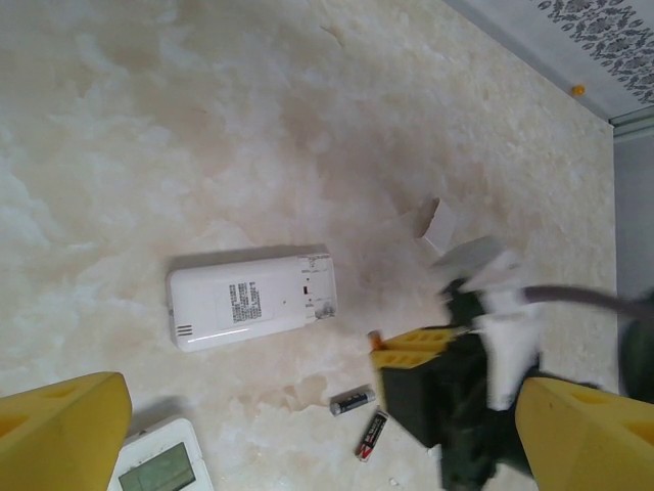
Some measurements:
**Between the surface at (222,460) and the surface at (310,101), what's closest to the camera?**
the surface at (222,460)

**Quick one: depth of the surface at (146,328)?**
25.5 cm

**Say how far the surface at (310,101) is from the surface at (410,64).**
14.3 cm

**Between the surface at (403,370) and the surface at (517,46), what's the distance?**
52.0 cm

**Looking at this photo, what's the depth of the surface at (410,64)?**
41.5 cm

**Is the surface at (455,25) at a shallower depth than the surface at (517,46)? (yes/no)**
yes

